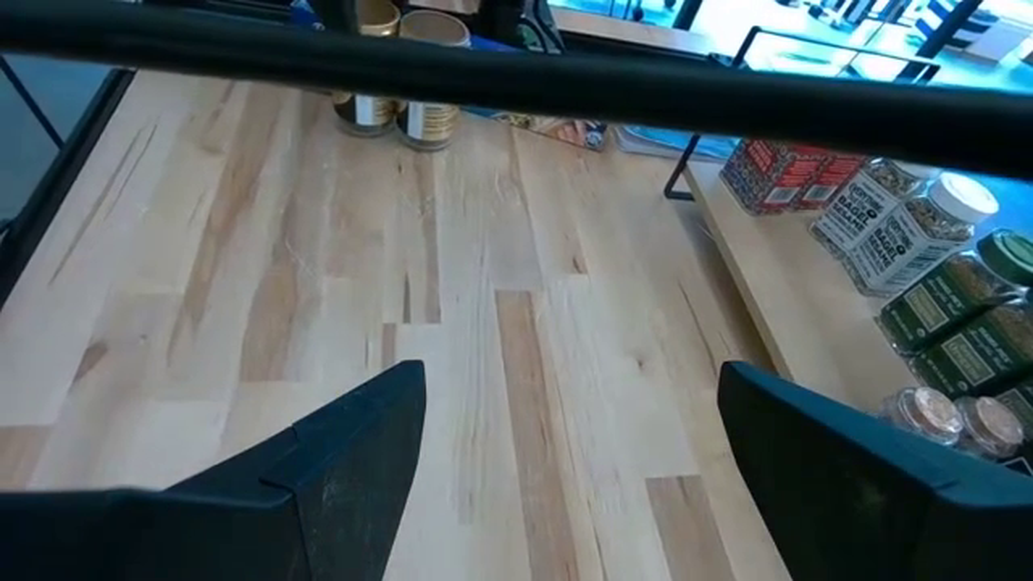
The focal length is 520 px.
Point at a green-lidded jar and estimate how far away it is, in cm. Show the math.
Location: (980, 276)
Endpoints: (944, 261), (974, 315)
Apparent size = sqrt((974 - 944)**2 + (315 - 261)**2) = 62 px
True size ~ 4.4 cm
Depth = focal length * true size / apparent size = 520 * 4.4 / 62 = 36.9 cm
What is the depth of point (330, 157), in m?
0.479
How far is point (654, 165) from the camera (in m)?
0.592
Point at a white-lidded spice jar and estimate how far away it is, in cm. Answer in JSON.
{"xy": [428, 120], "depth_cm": 48.4}
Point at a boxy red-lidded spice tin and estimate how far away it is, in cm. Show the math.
Location: (769, 171)
Endpoints: (736, 148), (803, 192)
Apparent size = sqrt((803 - 736)**2 + (192 - 148)**2) = 80 px
True size ~ 7.5 cm
Depth = focal length * true size / apparent size = 520 * 7.5 / 80 = 48.8 cm
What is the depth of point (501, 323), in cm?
40.8
